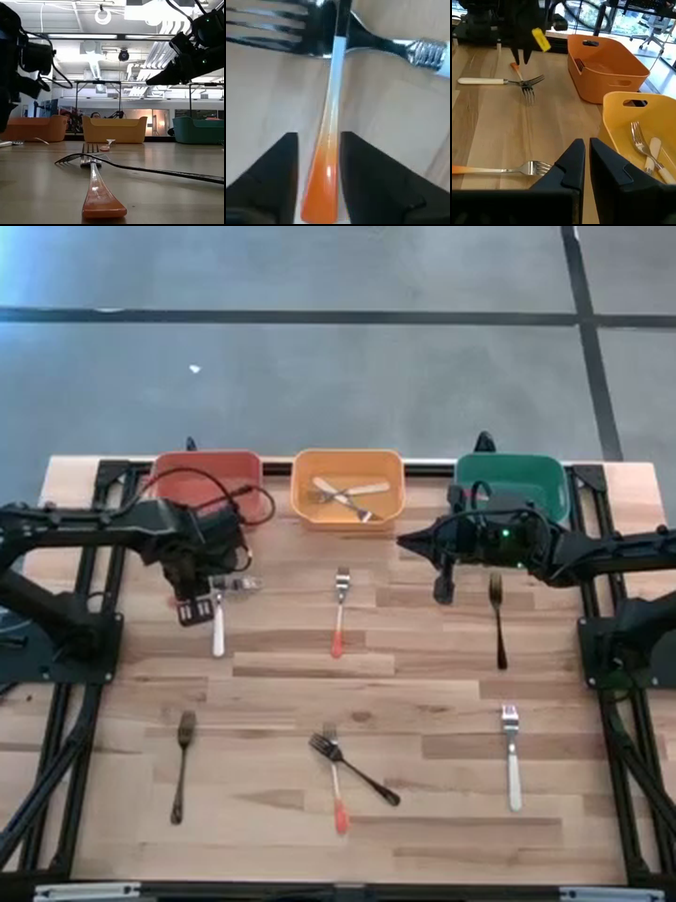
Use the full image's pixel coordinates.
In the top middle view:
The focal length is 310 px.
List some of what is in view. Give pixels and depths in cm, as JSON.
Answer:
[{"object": "white-handled fork", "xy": [446, 62], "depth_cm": 12.4}, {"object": "red-handled fork", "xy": [330, 100], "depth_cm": 11.3}]

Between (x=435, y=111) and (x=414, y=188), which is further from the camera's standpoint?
(x=435, y=111)

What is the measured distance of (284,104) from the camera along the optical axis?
133 mm

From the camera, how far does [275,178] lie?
0.229ft

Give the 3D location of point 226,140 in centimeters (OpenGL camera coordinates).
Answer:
(-5.2, -1.3, -14.0)

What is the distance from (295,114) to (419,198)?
0.261 ft

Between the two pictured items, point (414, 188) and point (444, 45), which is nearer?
point (414, 188)

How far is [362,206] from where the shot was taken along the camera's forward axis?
8.2 centimetres

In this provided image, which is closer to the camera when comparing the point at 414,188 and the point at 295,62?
the point at 414,188

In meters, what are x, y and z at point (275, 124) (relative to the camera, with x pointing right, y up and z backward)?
(-0.028, -0.006, -0.137)

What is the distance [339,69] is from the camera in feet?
0.367

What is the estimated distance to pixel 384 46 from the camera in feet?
0.399

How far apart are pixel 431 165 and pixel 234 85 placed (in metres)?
0.094

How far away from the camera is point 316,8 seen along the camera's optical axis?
11.2cm

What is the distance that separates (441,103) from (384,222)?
0.078m

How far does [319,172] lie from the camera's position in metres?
0.112

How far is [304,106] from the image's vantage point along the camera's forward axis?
134 millimetres

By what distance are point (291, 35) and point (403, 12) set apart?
43mm
